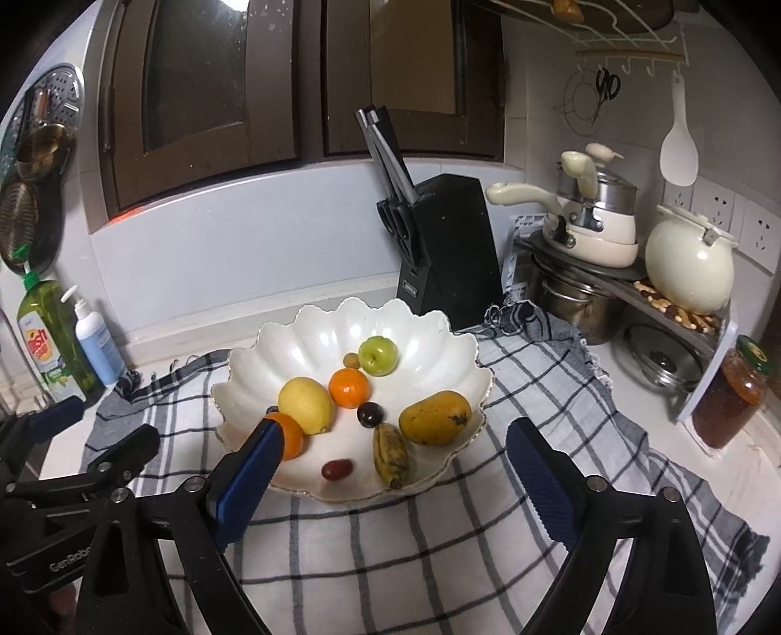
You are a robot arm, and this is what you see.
**Stretching a string straight from the camera to each, which of the green apple or the banana needs more string?
[1] the green apple
[2] the banana**
1

**If I exchange the positions of the mango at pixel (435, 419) and the lemon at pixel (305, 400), which way does the mango travel in this photo, right or left?
[1] right
[2] left**
2

**With view-space z negative in front of the camera, would the green apple or the banana have a z of greater magnitude? Select the green apple or the banana.
[1] the banana
[2] the green apple**
2

